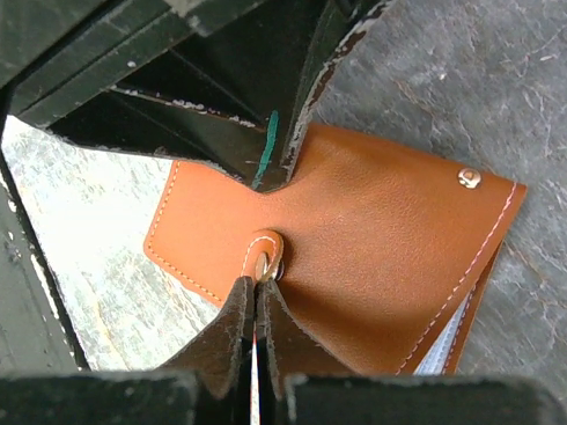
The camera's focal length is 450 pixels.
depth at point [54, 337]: 0.204 m.
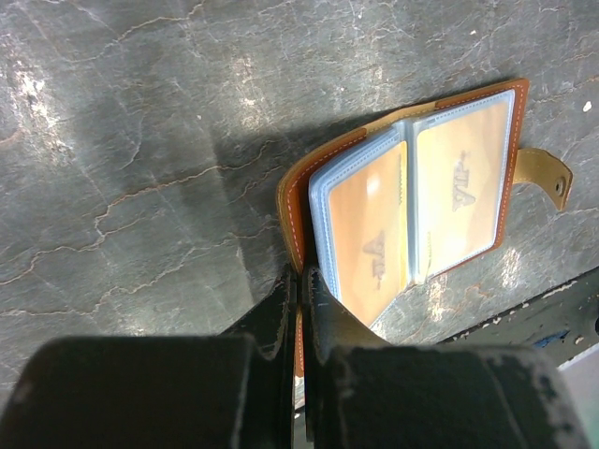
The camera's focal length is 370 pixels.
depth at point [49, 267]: 0.129 m.
